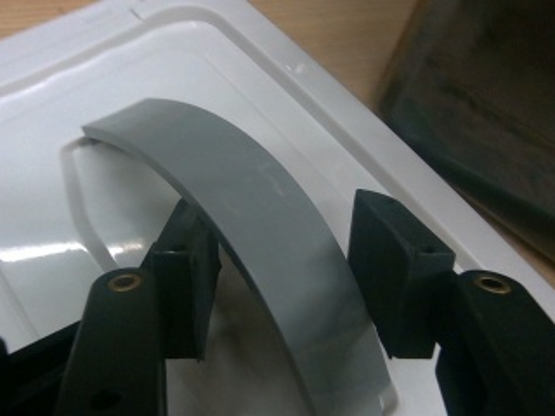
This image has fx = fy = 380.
**Question:** How far into the scene is the point at column 23, row 201, counting from the camera, in millimetres? Digits only.
**Answer:** 121

**Question:** How far into the scene is the point at column 404, row 290, counting from the camera, in millimetres? Digits only.
**Answer:** 76

**Question:** How far into the scene is the point at column 2, row 257, counting from the camera, in millimetres? Digits only.
**Answer:** 113

**Question:** How far into the scene is the point at column 40, row 316, counting from the camera, in millimetres? Digits only.
**Answer:** 109

**Question:** How far into the scene is the point at column 380, row 146, counting from the camera, in millimetres? Digits only.
**Answer:** 157

**Question:** How far into the scene is the point at column 158, row 51, counting from the camera, in millimetres? Digits only.
**Answer:** 157

